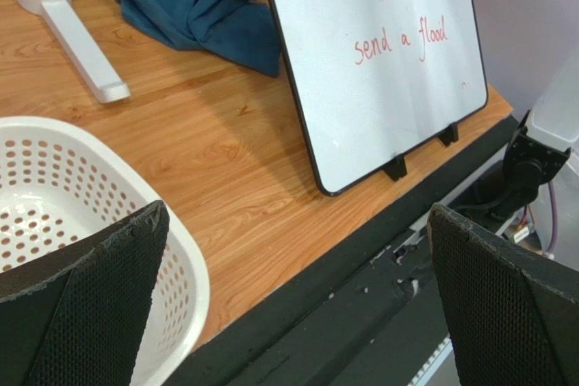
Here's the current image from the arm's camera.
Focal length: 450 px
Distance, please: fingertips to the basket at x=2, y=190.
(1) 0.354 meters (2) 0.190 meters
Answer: 1
